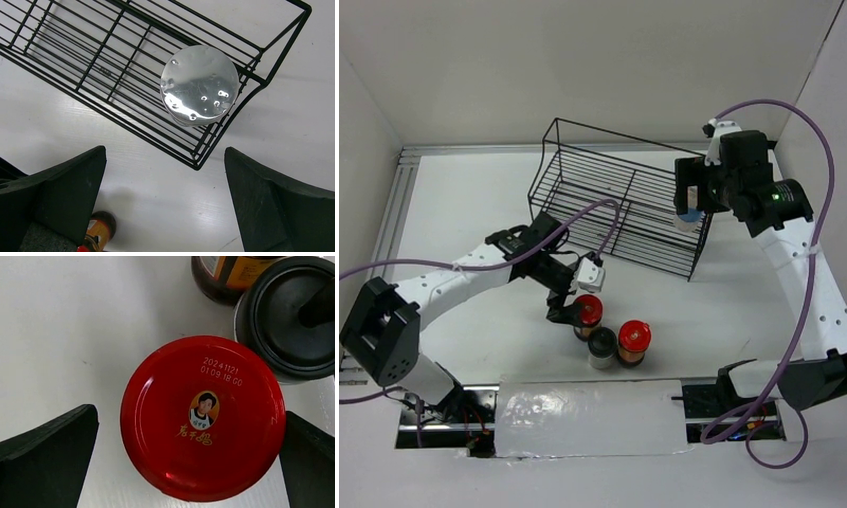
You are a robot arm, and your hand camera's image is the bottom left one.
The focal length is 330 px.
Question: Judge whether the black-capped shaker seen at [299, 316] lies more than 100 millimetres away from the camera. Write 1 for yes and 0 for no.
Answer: 1

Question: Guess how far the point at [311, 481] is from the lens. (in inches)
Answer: 4.0 inches

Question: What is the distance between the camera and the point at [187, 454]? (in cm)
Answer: 12.9 centimetres

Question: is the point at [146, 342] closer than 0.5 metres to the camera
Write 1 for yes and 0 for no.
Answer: 1

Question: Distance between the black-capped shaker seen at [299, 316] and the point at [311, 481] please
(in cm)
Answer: 8.2 centimetres

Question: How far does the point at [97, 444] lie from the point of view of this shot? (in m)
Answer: 0.263 metres

